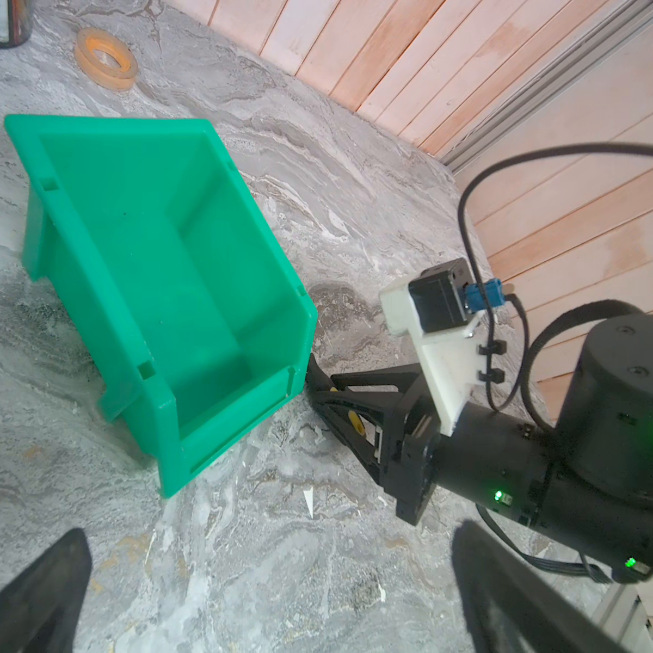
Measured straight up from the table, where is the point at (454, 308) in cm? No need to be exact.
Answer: 15 cm
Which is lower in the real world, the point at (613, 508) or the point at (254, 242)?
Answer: the point at (254, 242)
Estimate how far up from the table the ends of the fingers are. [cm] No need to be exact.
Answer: 15 cm
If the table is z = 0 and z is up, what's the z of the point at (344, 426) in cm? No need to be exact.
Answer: 3 cm
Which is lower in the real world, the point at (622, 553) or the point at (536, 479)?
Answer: the point at (536, 479)
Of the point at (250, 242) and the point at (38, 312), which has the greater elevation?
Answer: the point at (250, 242)
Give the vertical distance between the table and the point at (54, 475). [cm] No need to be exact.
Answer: 0 cm
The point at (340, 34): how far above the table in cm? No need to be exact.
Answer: 5 cm
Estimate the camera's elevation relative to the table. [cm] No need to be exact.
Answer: 24 cm
